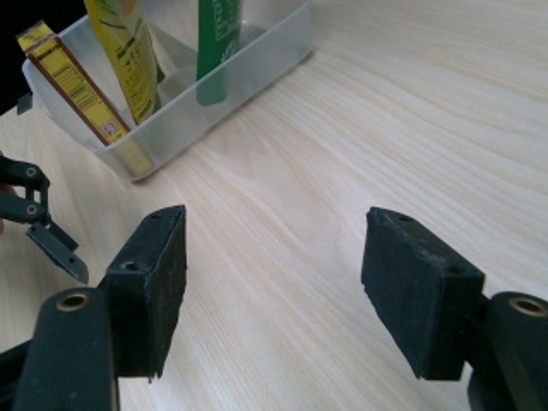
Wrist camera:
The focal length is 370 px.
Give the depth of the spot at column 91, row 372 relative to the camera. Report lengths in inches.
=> About 1.9 inches.
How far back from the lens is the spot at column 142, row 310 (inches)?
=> About 2.7 inches.
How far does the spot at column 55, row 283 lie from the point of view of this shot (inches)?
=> About 10.8 inches.
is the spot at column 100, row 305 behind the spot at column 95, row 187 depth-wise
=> No.
